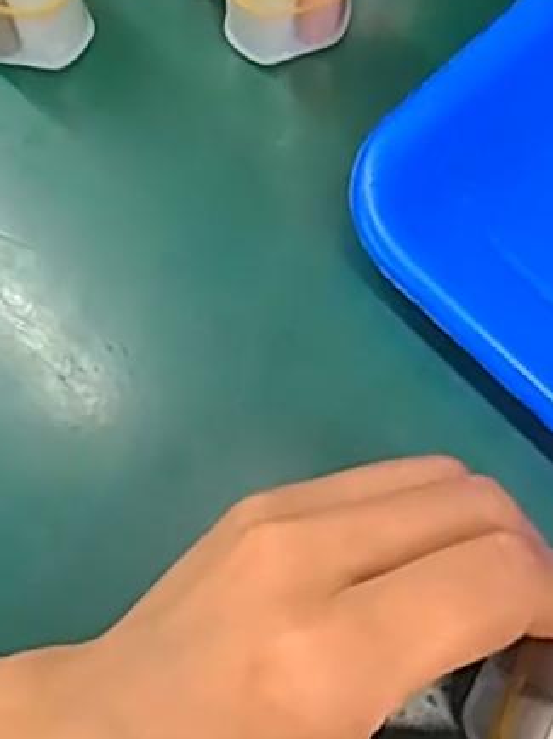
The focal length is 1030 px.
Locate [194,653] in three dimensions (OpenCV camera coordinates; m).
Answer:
(-0.016, 0.053, 0.199)

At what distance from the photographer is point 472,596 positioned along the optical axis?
186mm

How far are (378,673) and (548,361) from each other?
12.3cm

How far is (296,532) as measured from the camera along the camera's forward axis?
0.663 feet

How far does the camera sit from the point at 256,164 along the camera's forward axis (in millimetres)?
304

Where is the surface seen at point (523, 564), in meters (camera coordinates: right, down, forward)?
(0.044, 0.035, 0.190)

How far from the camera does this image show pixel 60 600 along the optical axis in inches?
10.78

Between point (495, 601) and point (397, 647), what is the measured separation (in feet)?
0.064

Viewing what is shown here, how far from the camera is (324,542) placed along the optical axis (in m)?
0.201

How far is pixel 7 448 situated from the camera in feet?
0.924

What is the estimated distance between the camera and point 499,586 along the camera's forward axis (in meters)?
0.188

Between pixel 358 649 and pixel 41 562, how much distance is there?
12.0 centimetres

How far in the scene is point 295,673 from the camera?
0.184m

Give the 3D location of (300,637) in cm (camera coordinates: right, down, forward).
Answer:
(0.4, 4.6, 18.4)

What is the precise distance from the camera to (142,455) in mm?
284

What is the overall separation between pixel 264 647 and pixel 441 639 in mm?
31

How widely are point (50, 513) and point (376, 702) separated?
0.406 feet
